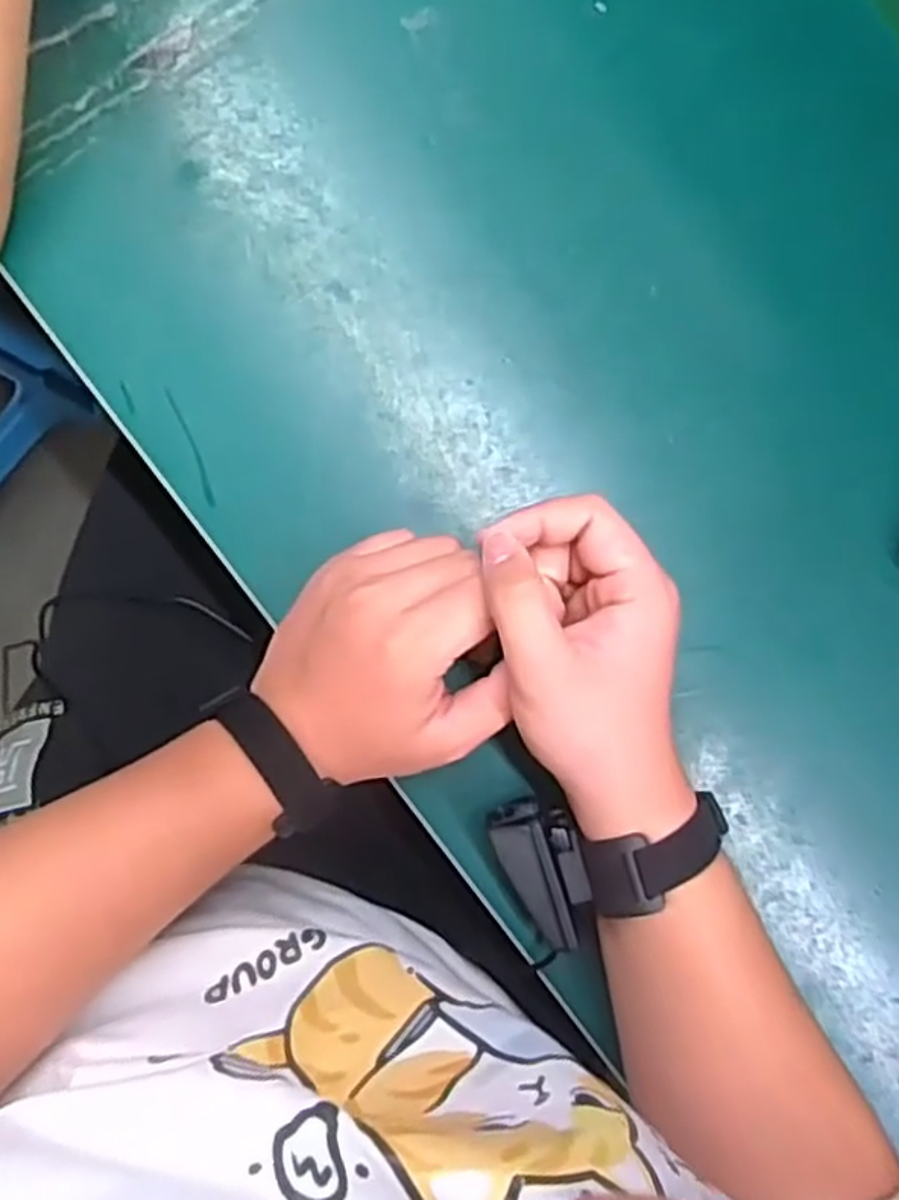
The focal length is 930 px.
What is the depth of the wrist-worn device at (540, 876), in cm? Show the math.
Endpoints: (519, 800), (576, 950)
True size ≈ 7.6 cm
Size in pixels = √((576 − 519)² + (950 − 800)²) = 160 px
Distance from the camera = focal length × true size / size in pixels = 930 × 7.6 / 160 = 44.2 cm
